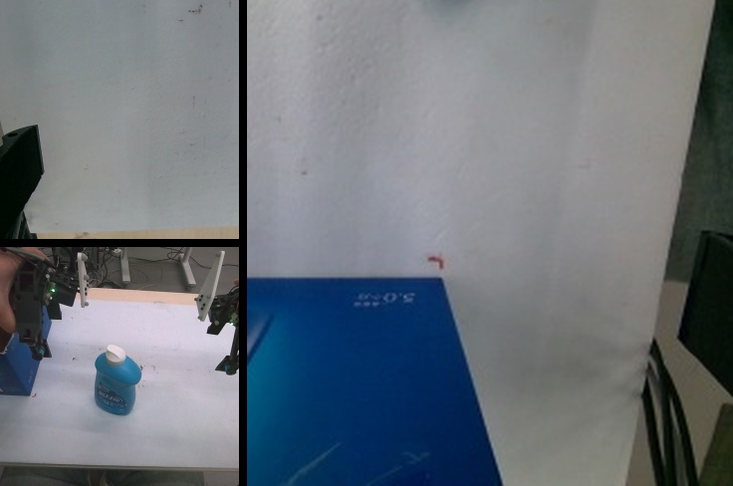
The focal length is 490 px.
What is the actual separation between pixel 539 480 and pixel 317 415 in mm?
236

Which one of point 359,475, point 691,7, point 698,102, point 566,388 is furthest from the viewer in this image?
point 698,102

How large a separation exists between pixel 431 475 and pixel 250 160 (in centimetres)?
18.9

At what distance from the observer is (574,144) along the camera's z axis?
28.7 centimetres

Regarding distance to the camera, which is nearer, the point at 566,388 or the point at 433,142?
the point at 433,142

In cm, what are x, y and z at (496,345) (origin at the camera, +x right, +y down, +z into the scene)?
(0.3, 6.6, 31.6)

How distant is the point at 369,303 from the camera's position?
25.2 cm

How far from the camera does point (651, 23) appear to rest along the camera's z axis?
0.275m

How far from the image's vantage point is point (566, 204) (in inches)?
11.69

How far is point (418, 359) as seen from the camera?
0.210 m

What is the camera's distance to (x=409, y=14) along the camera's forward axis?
244mm

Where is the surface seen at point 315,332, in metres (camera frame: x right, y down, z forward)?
(-0.083, 0.043, 0.222)

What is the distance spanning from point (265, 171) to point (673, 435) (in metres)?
0.314

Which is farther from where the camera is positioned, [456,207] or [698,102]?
[698,102]

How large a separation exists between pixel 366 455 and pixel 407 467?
0.046 feet

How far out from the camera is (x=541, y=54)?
0.875ft

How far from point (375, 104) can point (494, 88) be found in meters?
0.065

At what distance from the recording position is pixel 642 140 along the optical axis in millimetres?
295

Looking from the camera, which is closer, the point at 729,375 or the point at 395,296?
the point at 729,375

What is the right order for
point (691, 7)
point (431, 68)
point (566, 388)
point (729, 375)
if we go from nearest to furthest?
point (729, 375), point (431, 68), point (691, 7), point (566, 388)

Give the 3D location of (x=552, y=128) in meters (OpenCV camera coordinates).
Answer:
(0.034, -0.064, 0.281)

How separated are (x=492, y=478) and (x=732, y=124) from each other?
0.317m

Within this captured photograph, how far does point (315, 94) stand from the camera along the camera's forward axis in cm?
24.5
